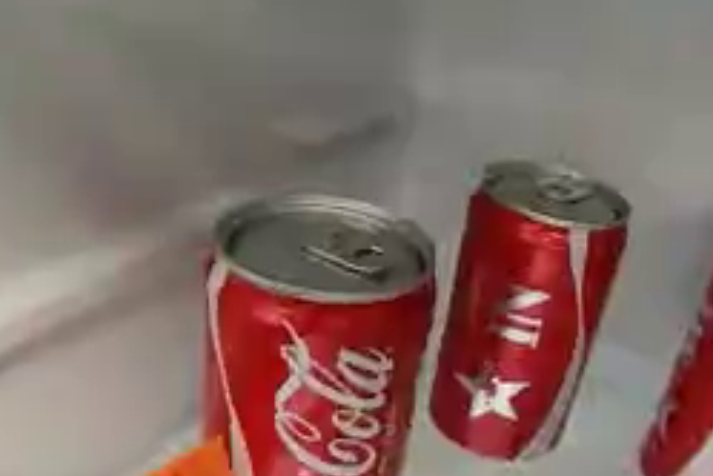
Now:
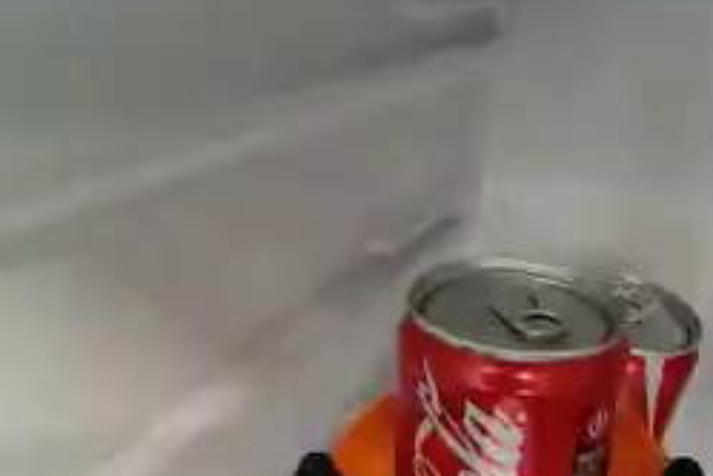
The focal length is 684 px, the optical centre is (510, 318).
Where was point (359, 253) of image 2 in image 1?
[274, 133]
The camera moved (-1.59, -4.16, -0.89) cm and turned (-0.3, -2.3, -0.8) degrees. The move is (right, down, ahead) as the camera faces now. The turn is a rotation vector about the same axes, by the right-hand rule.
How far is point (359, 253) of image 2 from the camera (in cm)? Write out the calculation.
Match in image 1: (274, 133)
Lens distortion: small
Corrected for the turn = (274, 133) rotated by (0.3, 2.3, 0.8) degrees = (307, 128)
Shift in y = 128 - 253 = -125 px
Pixels from centre = 128 - 318 = -190 px
Depth = (focal length * move down - pixels from centre * move ahead) / shift = (684 * (-4.16) - (-190) * (-0.89)) / (-125) = (-2845.44 - 169.1) / (-125) = -3014.54 / (-125) = 24.1 cm
